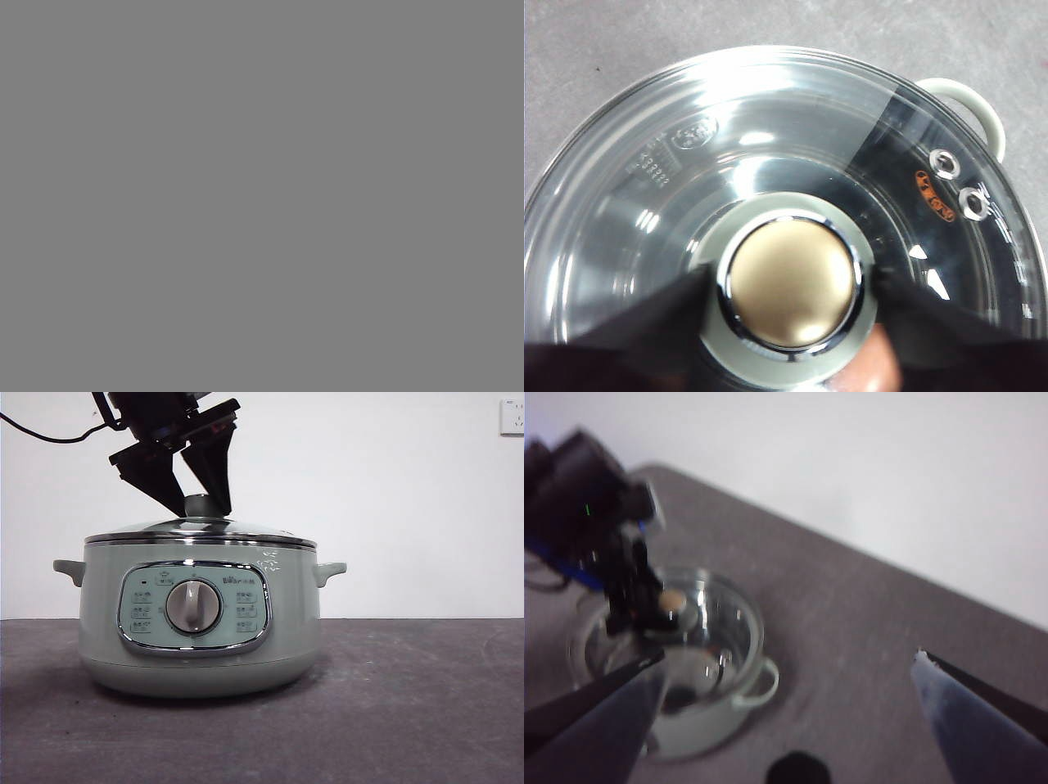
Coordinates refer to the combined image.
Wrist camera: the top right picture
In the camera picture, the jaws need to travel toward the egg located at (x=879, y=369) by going down.
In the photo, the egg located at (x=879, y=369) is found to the right of the gripper.
